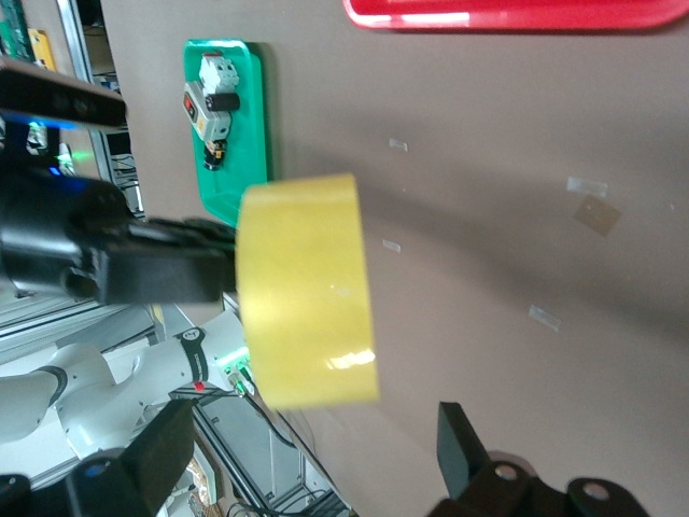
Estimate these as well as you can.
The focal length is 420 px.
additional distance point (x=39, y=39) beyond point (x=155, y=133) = 34.0 in
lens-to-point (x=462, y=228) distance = 17.6 in
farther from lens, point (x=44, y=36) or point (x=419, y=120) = point (x=44, y=36)
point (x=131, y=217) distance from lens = 8.5 in
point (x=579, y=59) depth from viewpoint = 12.6 in
